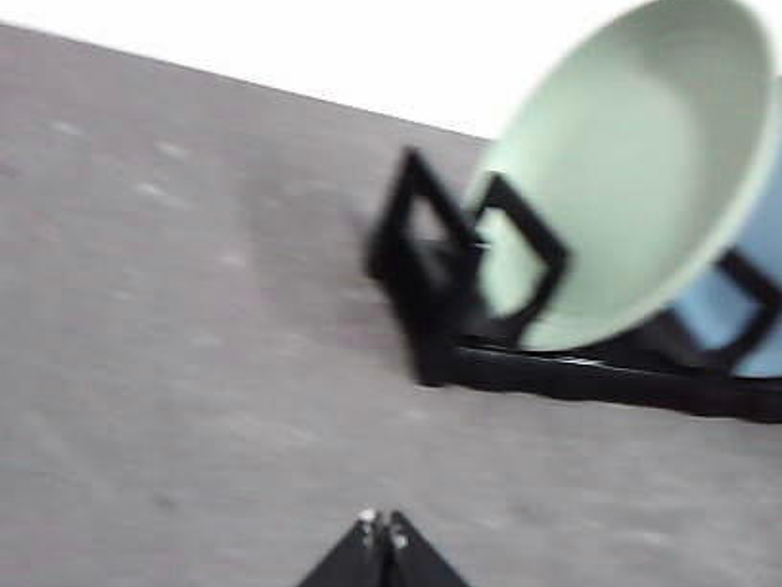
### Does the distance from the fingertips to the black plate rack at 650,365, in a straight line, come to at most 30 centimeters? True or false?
False

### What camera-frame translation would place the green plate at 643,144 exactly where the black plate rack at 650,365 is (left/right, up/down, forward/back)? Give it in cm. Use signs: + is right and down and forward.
[+1.3, +11.8, +2.7]

